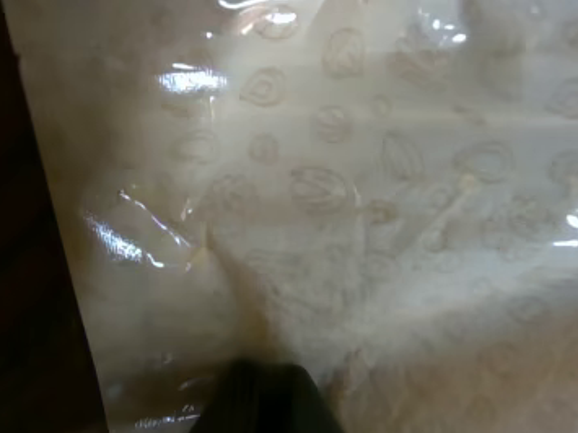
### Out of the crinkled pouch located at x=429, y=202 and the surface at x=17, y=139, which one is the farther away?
the crinkled pouch located at x=429, y=202

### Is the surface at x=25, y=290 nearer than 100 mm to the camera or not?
yes

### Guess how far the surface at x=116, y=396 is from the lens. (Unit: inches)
3.4 in

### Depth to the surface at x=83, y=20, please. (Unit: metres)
0.066 m

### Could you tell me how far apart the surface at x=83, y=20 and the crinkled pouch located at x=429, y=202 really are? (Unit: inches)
2.4 in

